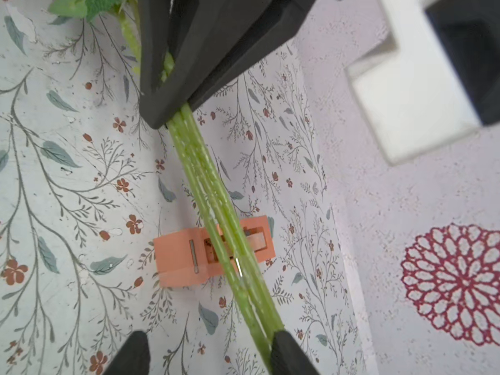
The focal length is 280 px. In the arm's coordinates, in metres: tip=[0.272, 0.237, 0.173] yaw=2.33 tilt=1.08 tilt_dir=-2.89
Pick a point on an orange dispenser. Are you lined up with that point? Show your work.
Orange dispenser: pixel (187, 262)
Spot straight below the gripper: (64, 331)
Offset right in the image ≈ 0.072 m
Offset up in the image ≈ 0.049 m
Image right, in the arm's axes = (cos(yaw), sin(yaw)) = (cos(2.33), sin(2.33)) = (-0.688, 0.725)
Image up, in the arm's axes = (-sin(yaw), cos(yaw)) = (-0.725, -0.688)
Move = offset right × image right + offset up × image up = 0.072 × (-0.688, 0.725) + 0.049 × (-0.725, -0.688) = (-0.085, 0.018) m
New position = tip + move = (0.272, 0.237) + (-0.085, 0.018) = (0.187, 0.255) m
Distance to move = √((-0.085)² + 0.018²) = 0.087 m
Lined up (within 0.02 m)? 0.087 ≥ 0.02, so no
